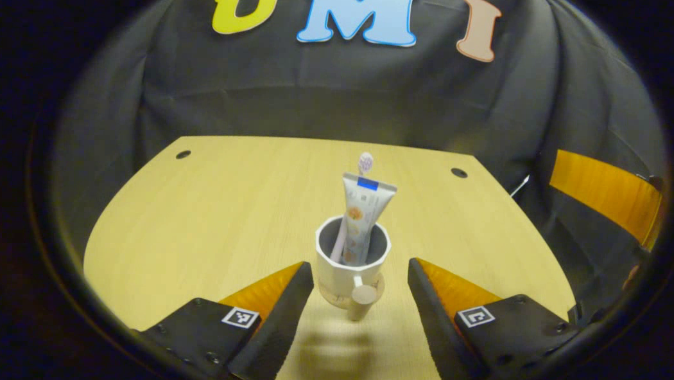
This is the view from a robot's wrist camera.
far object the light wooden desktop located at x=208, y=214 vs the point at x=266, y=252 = light wooden desktop located at x=208, y=214
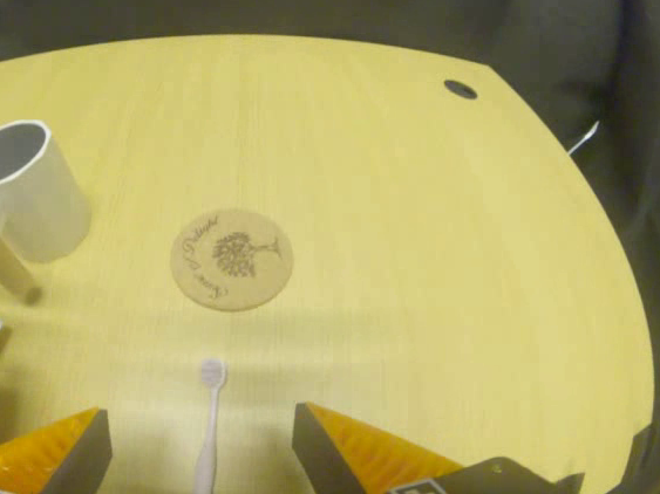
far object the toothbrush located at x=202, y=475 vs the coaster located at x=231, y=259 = coaster
